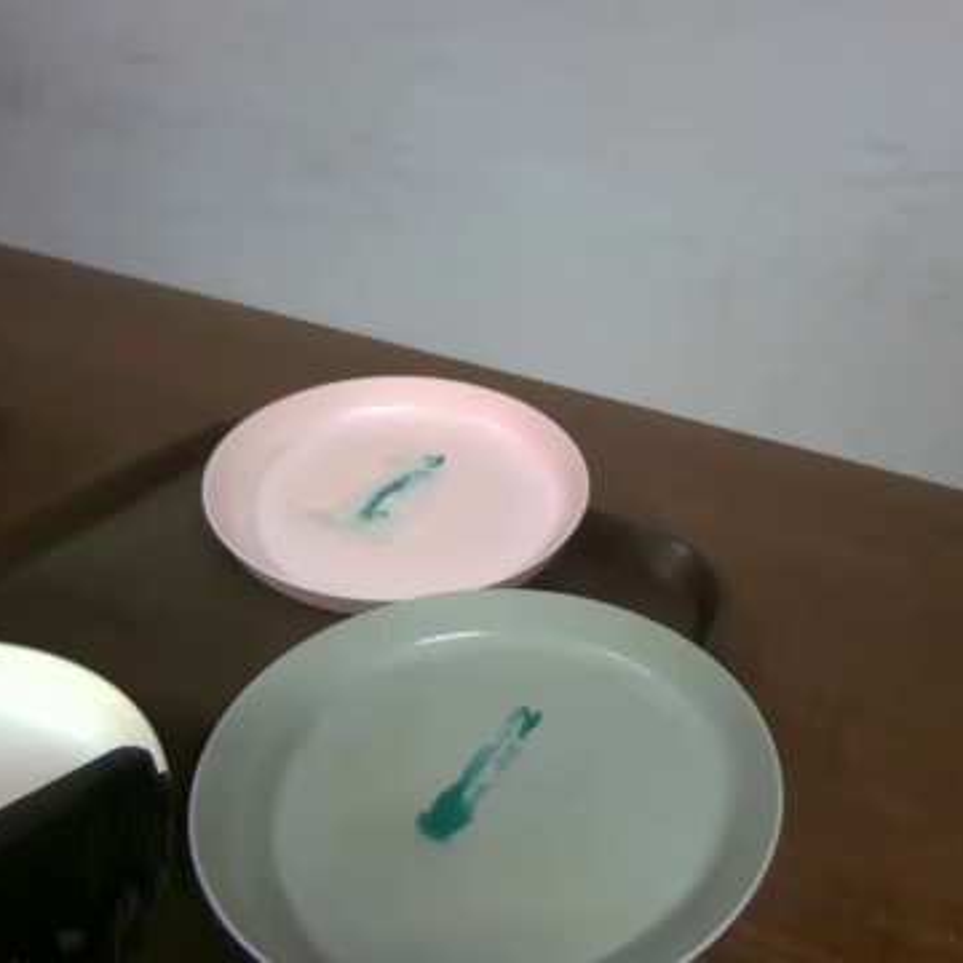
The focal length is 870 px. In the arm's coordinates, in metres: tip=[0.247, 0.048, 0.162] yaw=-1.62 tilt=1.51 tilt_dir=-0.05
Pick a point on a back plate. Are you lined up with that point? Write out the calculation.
Back plate: at (399, 496)
Going straight down, the gripper lands: below the picture
Offset right in the picture ≈ -0.074 m
Offset up in the picture ≈ 0.328 m
Picture right, in the arm's axes = (cos(yaw), sin(yaw)) = (cos(-1.62), sin(-1.62)) = (-0.049, -0.999)
Picture up, in the arm's axes = (-sin(yaw), cos(yaw)) = (0.999, -0.049)
Move = offset right × picture right + offset up × picture up = -0.074 × (-0.049, -0.999) + 0.328 × (0.999, -0.049) = (0.331, 0.058) m
New position = tip + move = (0.247, 0.048) + (0.331, 0.058) = (0.578, 0.106) m
Length of the move = √(0.331² + 0.058²) = 0.336 m
Lined up (within 0.02 m)? 0.336 ≥ 0.02, so no
